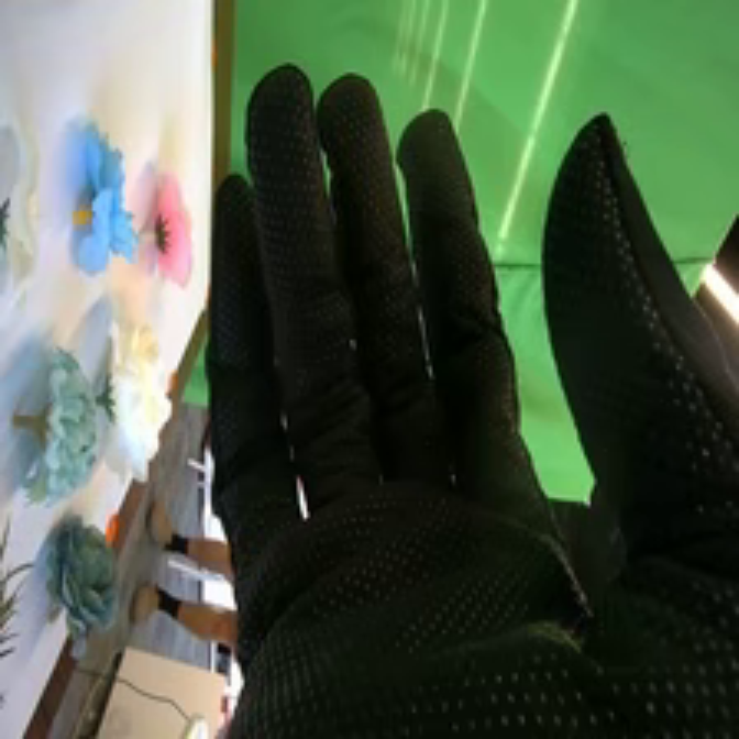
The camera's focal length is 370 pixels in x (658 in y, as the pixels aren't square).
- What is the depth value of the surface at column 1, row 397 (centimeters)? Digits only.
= 20.6
